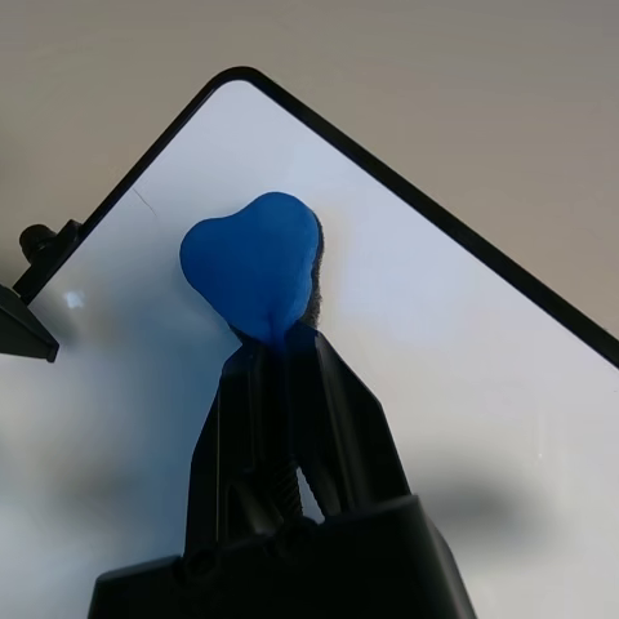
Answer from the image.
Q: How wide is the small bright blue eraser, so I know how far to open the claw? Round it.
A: Measured across, the small bright blue eraser comes to 4 cm.
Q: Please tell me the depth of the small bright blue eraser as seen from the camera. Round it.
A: The small bright blue eraser has a depth from the camera of 14 cm.
